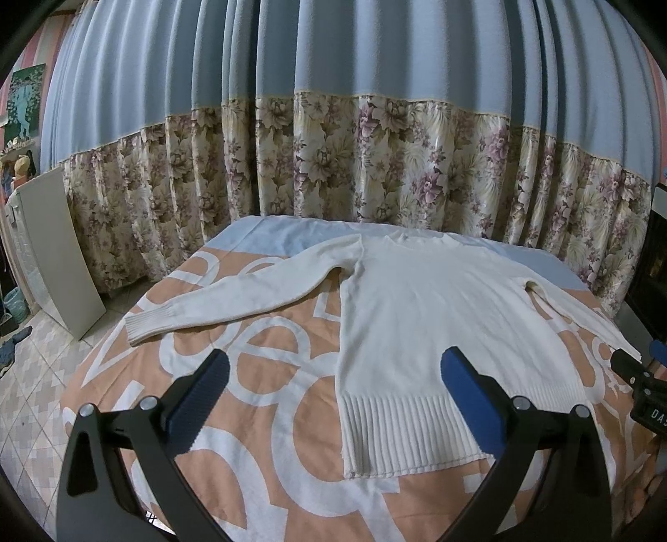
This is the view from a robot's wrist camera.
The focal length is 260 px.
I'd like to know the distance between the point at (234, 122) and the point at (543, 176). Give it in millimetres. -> 1095 millimetres
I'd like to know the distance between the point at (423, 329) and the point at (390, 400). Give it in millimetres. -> 132 millimetres
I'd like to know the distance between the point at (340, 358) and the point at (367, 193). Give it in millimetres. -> 680 millimetres
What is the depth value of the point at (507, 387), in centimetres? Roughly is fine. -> Roughly 24 centimetres.
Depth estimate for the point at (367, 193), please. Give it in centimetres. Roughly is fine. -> The depth is 85 centimetres.
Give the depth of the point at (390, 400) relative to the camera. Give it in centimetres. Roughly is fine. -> Maybe 25 centimetres.
